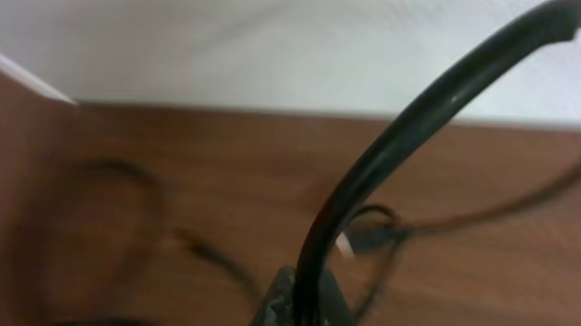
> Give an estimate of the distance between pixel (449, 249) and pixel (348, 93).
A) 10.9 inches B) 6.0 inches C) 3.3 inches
B) 6.0 inches
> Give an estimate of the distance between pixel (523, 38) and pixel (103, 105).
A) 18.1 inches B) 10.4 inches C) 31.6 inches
A) 18.1 inches
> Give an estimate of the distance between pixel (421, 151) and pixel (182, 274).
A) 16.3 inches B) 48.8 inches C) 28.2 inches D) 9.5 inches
D) 9.5 inches
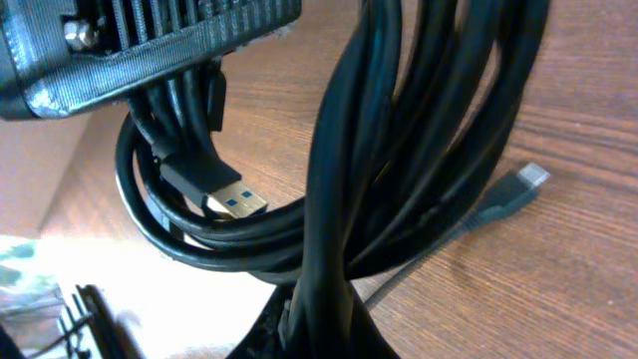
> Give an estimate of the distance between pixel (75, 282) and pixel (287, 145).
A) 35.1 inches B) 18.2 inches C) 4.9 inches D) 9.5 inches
B) 18.2 inches
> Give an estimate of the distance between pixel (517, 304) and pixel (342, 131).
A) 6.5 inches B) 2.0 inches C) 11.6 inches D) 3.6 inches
A) 6.5 inches
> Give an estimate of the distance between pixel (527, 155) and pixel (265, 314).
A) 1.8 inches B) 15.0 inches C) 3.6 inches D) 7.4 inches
D) 7.4 inches
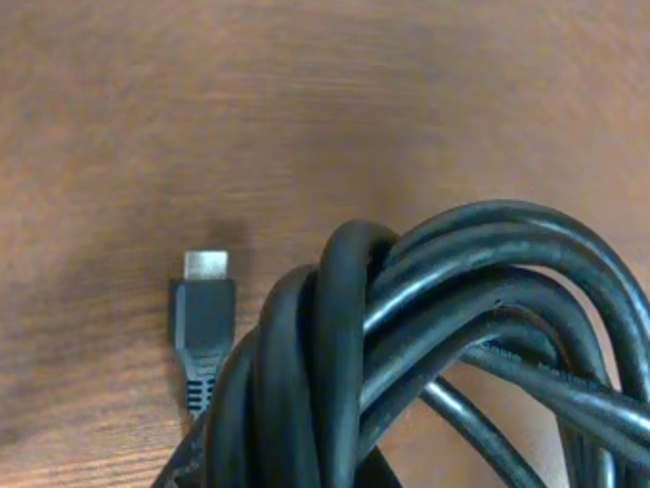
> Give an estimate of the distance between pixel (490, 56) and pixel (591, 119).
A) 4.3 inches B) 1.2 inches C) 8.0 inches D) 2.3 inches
D) 2.3 inches
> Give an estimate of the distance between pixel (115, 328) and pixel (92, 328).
0.3 inches
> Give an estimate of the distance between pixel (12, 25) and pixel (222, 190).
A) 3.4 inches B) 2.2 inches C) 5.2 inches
A) 3.4 inches
